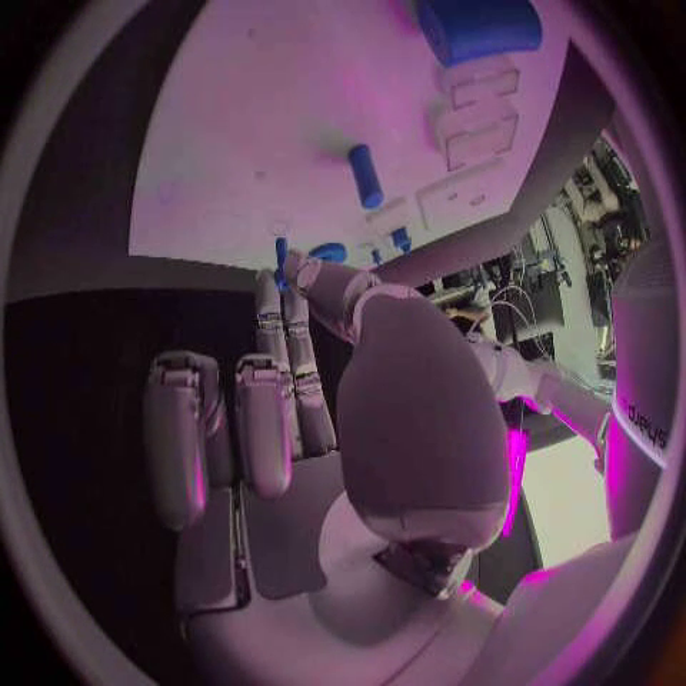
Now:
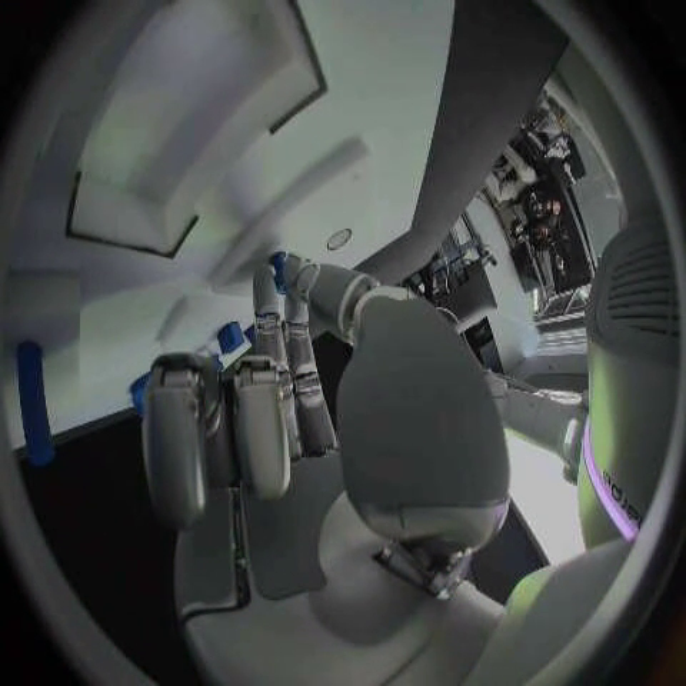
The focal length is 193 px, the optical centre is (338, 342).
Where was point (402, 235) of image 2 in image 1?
[499, 214]
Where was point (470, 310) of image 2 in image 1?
[539, 320]
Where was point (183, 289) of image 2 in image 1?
[412, 187]
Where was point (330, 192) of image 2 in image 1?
[486, 173]
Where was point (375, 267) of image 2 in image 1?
[477, 234]
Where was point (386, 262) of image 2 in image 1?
[485, 233]
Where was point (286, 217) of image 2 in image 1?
[468, 177]
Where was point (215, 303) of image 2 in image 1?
[411, 206]
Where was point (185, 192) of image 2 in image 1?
[466, 152]
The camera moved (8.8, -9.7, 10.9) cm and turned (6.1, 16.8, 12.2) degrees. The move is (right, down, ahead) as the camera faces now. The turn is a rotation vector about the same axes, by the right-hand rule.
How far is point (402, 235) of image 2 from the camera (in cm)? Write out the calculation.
Same point in image 1: (499, 214)
Lens distortion: too large to triangulate
Depth by eye ≈ 23.2 cm
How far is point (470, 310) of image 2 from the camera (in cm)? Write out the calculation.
Same point in image 1: (539, 320)
Lens distortion: too large to triangulate
Depth by eye ≈ 126.5 cm
